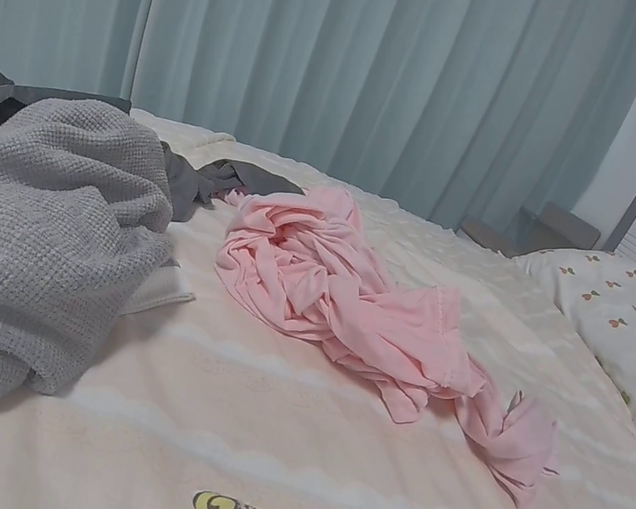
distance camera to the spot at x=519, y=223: 1.425 m.
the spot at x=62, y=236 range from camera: 0.139 m.
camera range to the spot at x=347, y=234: 0.301 m.
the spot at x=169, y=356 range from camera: 0.184 m.
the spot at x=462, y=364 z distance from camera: 0.238 m.
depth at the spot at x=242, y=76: 1.184 m.
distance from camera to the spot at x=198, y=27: 1.110 m.
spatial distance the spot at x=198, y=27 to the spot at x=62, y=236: 1.262 m.
